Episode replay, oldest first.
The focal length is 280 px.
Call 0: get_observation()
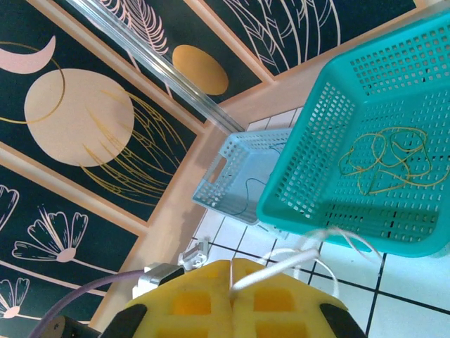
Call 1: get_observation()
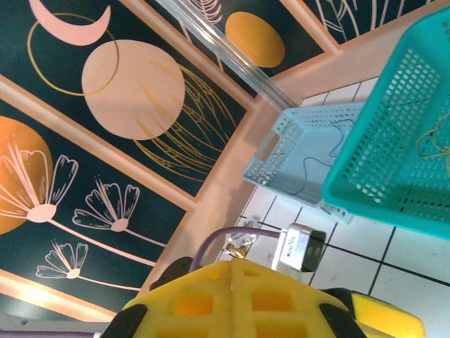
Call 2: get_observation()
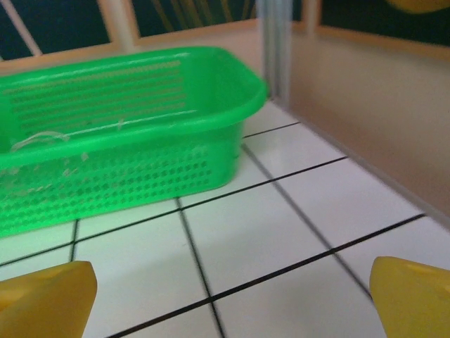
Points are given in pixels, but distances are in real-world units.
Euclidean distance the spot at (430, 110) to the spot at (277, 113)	19.4 cm.
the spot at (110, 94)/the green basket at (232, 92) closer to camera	The green basket at (232, 92).
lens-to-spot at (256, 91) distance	24.1 cm.
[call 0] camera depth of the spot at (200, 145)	88.6 cm.
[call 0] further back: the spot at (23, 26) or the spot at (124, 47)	The spot at (124, 47).
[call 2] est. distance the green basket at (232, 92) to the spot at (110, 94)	19.8 cm.
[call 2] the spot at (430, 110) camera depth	27.5 cm.
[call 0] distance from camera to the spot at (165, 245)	80.2 cm.
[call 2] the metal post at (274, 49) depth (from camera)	49.7 cm.
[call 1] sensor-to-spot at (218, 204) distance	81.0 cm.
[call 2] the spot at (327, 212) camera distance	24.7 cm.
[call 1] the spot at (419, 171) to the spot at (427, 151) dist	3.5 cm.
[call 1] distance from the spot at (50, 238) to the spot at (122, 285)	20.6 cm.
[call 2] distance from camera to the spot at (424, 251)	20.6 cm.
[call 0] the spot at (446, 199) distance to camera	24.7 cm.
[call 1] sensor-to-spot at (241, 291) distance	6.8 cm.
